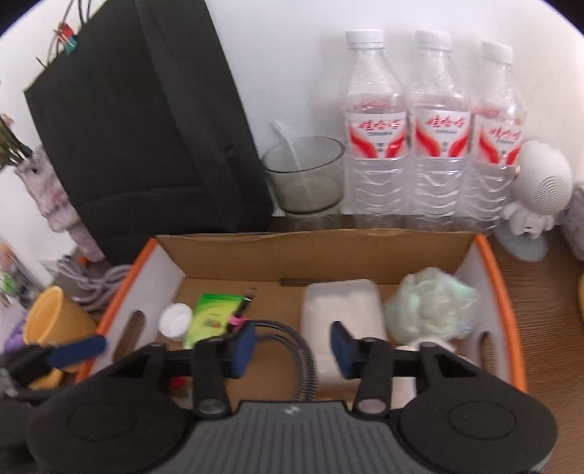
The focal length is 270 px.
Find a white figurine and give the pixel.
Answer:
(537,190)

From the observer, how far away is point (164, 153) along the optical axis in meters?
0.20

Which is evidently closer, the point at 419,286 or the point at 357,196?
the point at 419,286

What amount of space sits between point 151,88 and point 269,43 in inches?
5.33

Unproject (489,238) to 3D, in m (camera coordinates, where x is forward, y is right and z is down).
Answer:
(0.277, 0.247, -0.031)

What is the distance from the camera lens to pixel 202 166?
0.700 ft

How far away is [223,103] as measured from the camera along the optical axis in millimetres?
231

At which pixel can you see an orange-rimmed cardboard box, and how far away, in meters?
(313, 255), 0.253 meters

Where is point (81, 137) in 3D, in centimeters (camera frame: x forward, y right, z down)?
(20.5, -23.3, -13.8)

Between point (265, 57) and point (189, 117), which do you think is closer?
point (189, 117)

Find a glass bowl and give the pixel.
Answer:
[303, 175]

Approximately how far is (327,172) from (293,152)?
2.52 inches

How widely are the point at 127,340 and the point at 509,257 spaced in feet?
1.43

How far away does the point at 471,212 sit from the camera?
0.838 ft

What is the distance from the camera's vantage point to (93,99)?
16.9cm

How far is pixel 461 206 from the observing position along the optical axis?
0.26m

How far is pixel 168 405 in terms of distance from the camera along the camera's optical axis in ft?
0.17

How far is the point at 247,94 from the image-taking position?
260 mm

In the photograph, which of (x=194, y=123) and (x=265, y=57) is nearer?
(x=194, y=123)

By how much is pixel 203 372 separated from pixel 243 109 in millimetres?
288

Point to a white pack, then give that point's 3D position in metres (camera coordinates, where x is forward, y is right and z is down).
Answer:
(339, 310), at (0.211, 0.037, 0.038)

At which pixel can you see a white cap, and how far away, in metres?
(175,321), 0.266 metres

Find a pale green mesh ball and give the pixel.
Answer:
[430,302]
